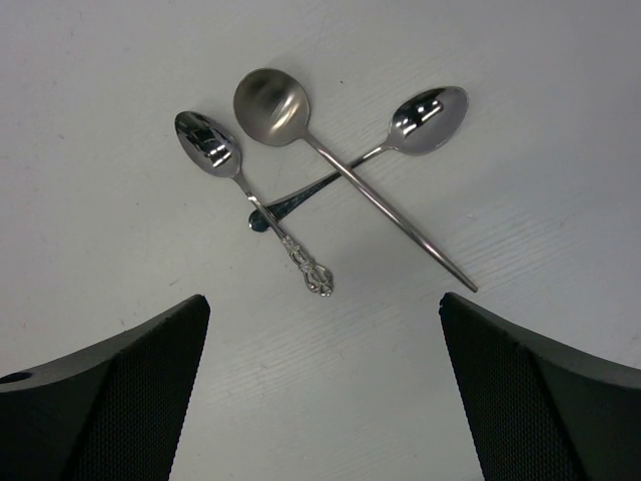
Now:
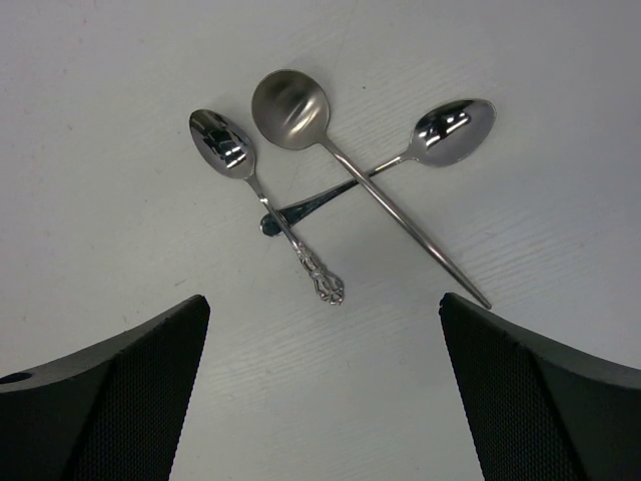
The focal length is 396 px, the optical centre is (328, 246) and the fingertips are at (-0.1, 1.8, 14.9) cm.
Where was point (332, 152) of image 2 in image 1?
[314, 147]
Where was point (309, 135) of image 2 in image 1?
[291, 131]
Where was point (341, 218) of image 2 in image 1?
[326, 211]
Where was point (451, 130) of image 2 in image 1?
[426, 118]
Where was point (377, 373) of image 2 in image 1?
[370, 362]
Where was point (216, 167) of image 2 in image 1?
[203, 167]
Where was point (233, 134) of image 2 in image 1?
[217, 132]
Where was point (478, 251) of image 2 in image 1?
[461, 235]
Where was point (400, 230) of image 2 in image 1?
[385, 219]
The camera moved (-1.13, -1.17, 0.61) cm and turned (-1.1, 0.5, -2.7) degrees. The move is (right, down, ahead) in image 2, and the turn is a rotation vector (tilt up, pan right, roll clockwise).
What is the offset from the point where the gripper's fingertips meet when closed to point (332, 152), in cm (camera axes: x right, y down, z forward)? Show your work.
In image 1: (314, 147)
Lens distortion: small
With the camera's turn undone = (314, 147) rotated by (1.1, -0.5, 2.7) degrees = (315, 138)
Shift in x = 315 - 332 = -17 px
Pixels from centre = 315 - 328 = -13 px
Depth = (focal length · move right - pixels from centre · move ahead) / shift = (396 · (-1.13) - (-13) · 0.61) / (-17) = (-447.48 - (-7.93)) / (-17) = -439.55 / (-17) = 25.9 cm
Right of the camera = (x - centre x) · depth / focal length = (332 - 328) · 25.9 / 396 = 0.3 cm
Down from the camera = (y - centre y) · depth / focal length = (152 - 246) · 25.9 / 396 = -6.1 cm
Offset = (right, down, depth) - fingertips = (0.3, -6.1, 25.9) - (-0.1, 1.8, 14.9) = (0.4, -7.9, 11.0) cm
Would the fingertips close on that exact spot? no
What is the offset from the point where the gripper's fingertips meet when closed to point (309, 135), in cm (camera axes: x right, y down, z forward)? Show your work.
In image 1: (291, 131)
Lens distortion: small
With the camera's turn undone = (291, 131) rotated by (1.1, -0.5, 2.7) degrees = (293, 121)
Shift in x = 293 - 309 = -16 px
Pixels from centre = 293 - 328 = -35 px
Depth = (focal length · move right - pixels from centre · move ahead) / shift = (396 · (-1.13) - (-35) · 0.61) / (-16) = (-447.48 - (-21.35)) / (-16) = -426.13 / (-16) = 26.6 cm
Right of the camera = (x - centre x) · depth / focal length = (309 - 328) · 26.6 / 396 = -1.3 cm
Down from the camera = (y - centre y) · depth / focal length = (135 - 246) · 26.6 / 396 = -7.5 cm
Offset = (right, down, depth) - fingertips = (-1.3, -7.5, 26.6) - (-0.1, 1.8, 14.9) = (-1.2, -9.3, 11.7) cm
Would the fingertips close on that exact spot? no
